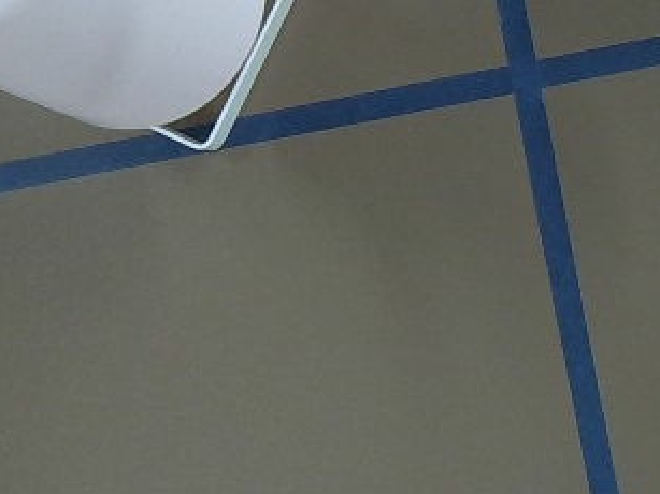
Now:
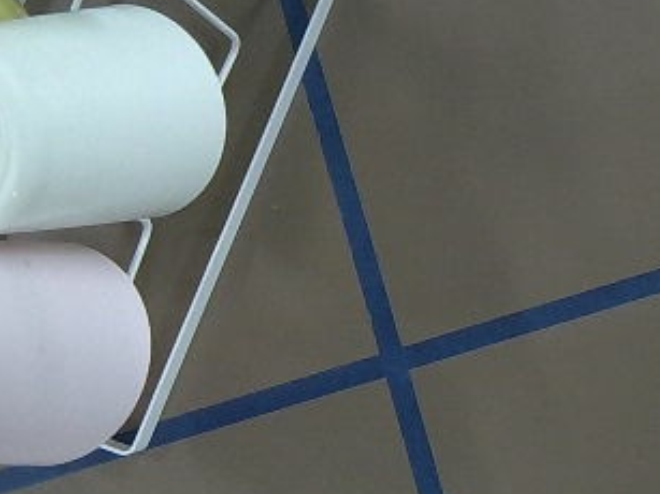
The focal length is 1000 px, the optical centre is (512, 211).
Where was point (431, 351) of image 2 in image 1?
[571, 67]
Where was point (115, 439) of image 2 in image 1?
[185, 132]
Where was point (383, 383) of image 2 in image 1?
[510, 99]
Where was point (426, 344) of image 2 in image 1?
[566, 59]
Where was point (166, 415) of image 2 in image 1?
[248, 110]
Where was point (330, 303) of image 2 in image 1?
out of view
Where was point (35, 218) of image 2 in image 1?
out of view
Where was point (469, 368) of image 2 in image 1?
[615, 93]
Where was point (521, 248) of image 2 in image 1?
out of view
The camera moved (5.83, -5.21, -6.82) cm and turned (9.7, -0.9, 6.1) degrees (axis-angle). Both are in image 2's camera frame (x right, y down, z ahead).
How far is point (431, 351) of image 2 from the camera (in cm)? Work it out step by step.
Match in image 1: (571, 67)
Lens distortion: small
Corrected for the turn = (571, 67) rotated by (-9.7, 0.9, -6.1) degrees = (580, 231)
Parallax in x = 580 - 431 = 149 px
Pixels from centre = 580 - 512 = 68 px
Depth = (focal length * move right - pixels from centre * move ahead) / parallax = (1000 * 5.83 - 68 * (-6.82)) / 149 = (5830 - (-463.76)) / 149 = 6293.76 / 149 = 42.2 cm
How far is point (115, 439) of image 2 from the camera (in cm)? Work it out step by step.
Match in image 1: (185, 132)
Lens distortion: small
Corrected for the turn = (185, 132) rotated by (-9.7, 0.9, -6.1) degrees = (204, 336)
Parallax in y = 336 - 439 = -103 px
Pixels from centre = 336 - 211 = 125 px
Depth = (focal length * move down - pixels from centre * move ahead) / parallax = (1000 * (-5.21) - 125 * (-6.82)) / (-103) = (-5210 - (-852.5)) / (-103) = -4357.5 / (-103) = 42.3 cm
